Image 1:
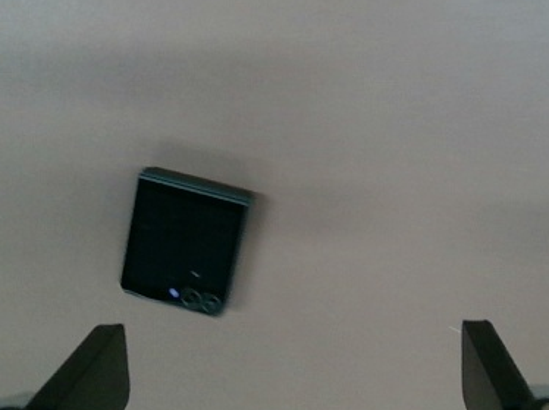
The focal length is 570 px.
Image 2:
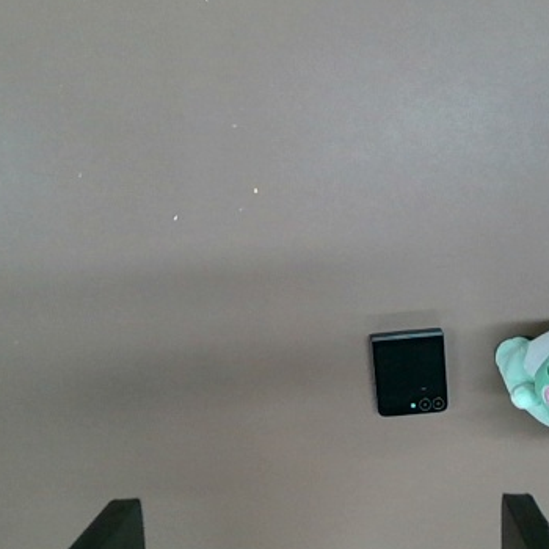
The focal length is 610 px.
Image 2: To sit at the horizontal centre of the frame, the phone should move left.
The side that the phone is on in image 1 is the left.
